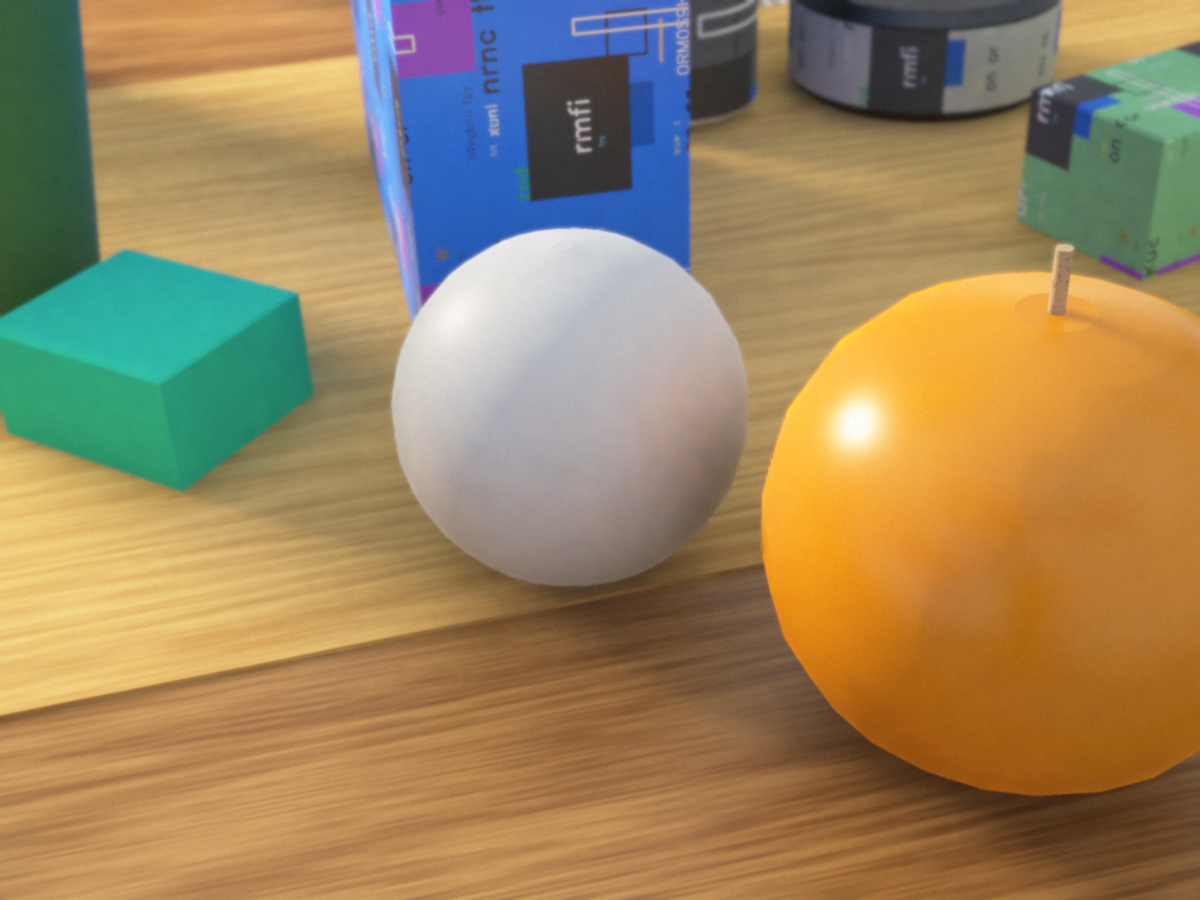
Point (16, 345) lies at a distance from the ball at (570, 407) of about 14.2 cm.
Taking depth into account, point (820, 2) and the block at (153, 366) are 25.7 cm apart.
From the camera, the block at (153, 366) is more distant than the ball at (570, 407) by 6.3 cm.
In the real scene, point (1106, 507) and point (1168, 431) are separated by 1.5 cm, point to point.
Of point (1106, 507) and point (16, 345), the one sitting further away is point (16, 345).
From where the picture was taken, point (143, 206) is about 46.7 cm away.
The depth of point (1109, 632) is 21.7 cm.
